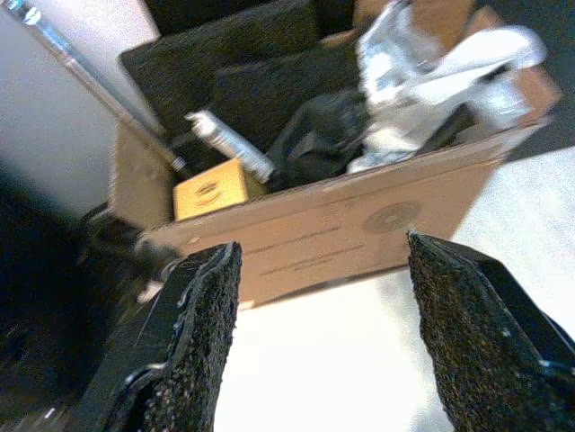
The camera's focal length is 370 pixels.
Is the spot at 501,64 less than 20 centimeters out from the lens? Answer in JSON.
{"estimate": false}
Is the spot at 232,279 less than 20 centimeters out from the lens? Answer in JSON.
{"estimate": true}
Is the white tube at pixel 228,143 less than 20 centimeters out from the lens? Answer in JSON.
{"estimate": false}
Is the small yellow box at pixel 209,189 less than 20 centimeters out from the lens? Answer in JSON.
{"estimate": false}
